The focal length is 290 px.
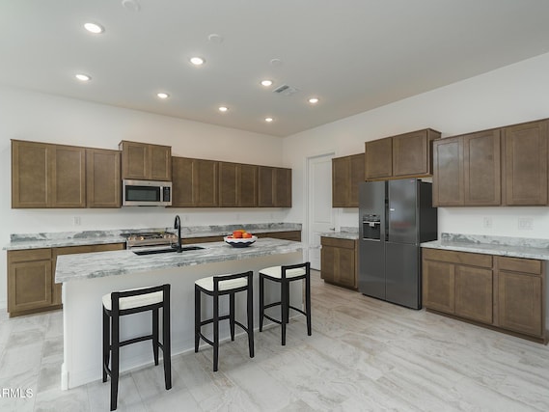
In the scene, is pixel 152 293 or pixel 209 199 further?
pixel 209 199

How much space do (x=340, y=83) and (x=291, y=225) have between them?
344 centimetres

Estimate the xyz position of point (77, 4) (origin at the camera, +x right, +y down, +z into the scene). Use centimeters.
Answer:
(-157, -161, 231)

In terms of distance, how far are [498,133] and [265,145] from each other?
4364 mm

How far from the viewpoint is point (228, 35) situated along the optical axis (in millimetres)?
2779

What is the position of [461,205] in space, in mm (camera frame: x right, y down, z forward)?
(2281, -12, 3586)

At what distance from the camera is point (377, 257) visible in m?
4.25

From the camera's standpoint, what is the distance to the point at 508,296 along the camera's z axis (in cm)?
304

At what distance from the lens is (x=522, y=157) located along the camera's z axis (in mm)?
3148

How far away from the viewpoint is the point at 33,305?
3689 millimetres

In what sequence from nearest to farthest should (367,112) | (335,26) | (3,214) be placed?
1. (335,26)
2. (3,214)
3. (367,112)

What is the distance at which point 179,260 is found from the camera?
243cm

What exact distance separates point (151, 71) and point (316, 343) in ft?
11.8

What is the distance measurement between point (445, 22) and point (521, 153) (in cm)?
164

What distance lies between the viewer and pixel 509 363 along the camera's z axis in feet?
8.42

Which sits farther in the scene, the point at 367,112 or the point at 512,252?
the point at 367,112

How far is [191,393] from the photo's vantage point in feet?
7.08

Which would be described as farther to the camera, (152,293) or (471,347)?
(471,347)

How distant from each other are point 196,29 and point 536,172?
3.68 meters

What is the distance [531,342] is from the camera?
2.94 meters

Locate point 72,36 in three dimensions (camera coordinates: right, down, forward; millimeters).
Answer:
(-1911, -1609, 2753)

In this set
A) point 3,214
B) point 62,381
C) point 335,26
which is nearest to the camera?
point 62,381

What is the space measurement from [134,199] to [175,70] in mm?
2052
